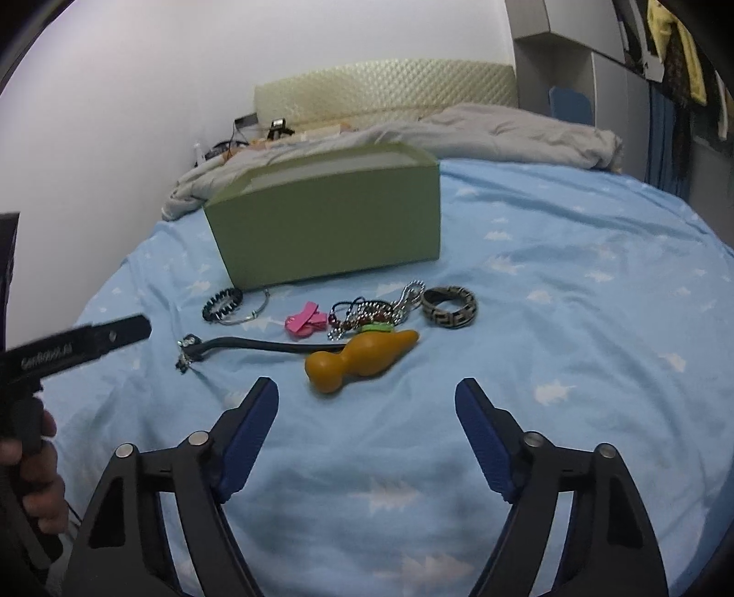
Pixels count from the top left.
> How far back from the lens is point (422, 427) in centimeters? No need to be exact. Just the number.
15
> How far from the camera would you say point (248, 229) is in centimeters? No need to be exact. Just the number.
26
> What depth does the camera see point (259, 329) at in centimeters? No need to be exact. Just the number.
24
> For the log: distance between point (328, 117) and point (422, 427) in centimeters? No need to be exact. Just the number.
182
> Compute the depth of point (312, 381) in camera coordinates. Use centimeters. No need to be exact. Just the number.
17
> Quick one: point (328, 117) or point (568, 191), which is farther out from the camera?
point (328, 117)
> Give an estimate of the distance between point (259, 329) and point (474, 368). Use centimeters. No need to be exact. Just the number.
19
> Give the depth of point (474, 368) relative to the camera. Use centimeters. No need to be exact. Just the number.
18
